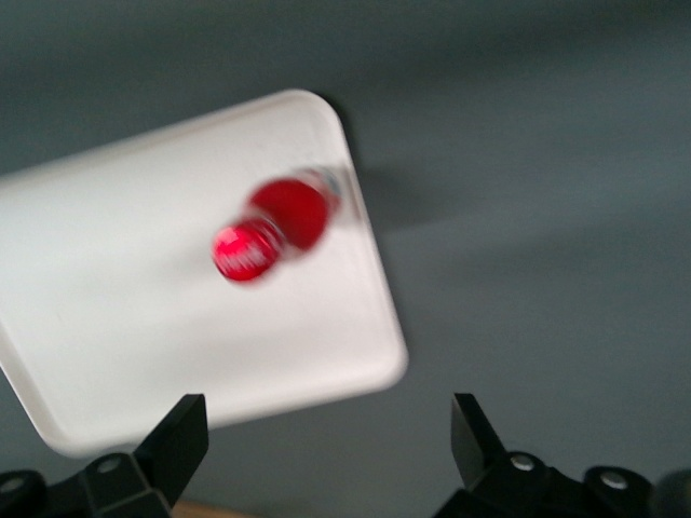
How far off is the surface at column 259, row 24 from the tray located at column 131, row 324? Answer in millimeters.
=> About 281 mm
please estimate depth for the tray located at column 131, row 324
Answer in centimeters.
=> About 38.2 cm
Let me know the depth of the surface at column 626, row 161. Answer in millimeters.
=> About 328 mm
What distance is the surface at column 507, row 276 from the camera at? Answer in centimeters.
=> About 35.8 cm
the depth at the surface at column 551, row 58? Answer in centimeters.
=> About 30.9 cm
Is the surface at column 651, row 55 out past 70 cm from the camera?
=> No
